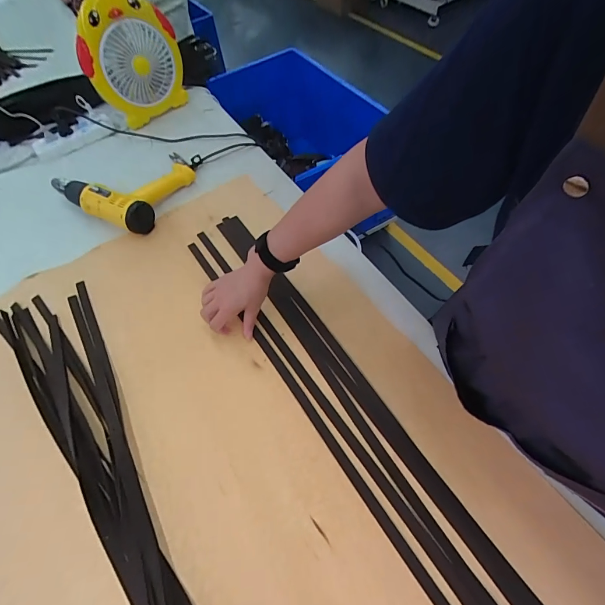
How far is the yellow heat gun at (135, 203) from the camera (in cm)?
80.6
